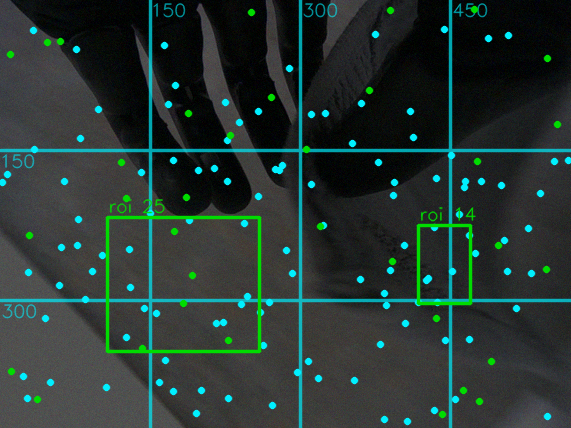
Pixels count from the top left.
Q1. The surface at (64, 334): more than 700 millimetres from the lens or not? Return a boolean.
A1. false

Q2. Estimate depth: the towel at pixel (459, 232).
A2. 519 millimetres

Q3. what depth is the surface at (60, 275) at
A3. 585 millimetres

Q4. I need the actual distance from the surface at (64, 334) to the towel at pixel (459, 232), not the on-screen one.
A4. 636 millimetres

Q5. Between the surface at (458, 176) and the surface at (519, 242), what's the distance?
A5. 130 millimetres

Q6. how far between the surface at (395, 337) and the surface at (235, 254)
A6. 271 millimetres

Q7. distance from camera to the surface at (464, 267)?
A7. 513 millimetres

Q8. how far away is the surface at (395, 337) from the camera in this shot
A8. 510 millimetres

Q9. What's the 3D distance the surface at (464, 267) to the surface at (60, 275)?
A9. 647 millimetres

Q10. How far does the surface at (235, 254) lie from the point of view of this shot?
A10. 554 millimetres

